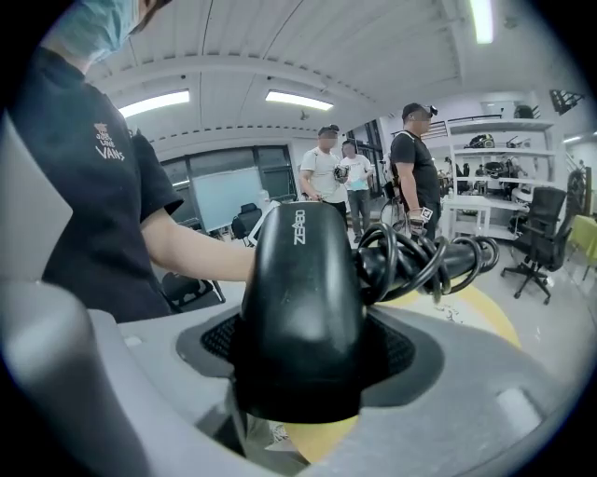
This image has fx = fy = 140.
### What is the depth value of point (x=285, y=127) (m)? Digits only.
3.204

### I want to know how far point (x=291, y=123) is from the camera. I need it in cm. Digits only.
304.6

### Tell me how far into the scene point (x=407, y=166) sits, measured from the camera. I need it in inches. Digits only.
30.0

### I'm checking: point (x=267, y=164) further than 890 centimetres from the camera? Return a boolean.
False

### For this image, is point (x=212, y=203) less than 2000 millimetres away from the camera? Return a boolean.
False

